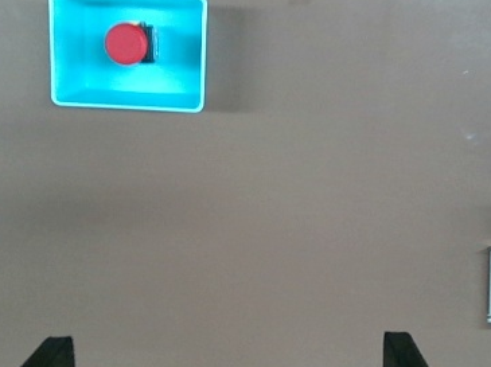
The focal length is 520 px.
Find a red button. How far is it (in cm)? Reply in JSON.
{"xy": [124, 39], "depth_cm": 47.5}
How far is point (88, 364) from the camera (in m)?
0.625
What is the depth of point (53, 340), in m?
0.145
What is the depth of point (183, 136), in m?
0.572
